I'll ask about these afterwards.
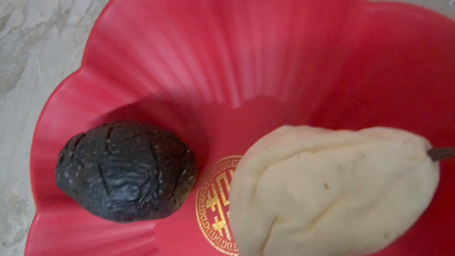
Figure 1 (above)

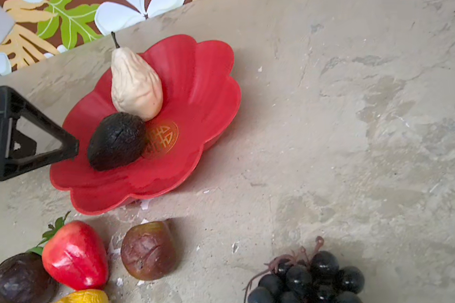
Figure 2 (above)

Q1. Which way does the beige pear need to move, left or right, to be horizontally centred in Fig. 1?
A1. Left.

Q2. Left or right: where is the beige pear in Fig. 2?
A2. Left.

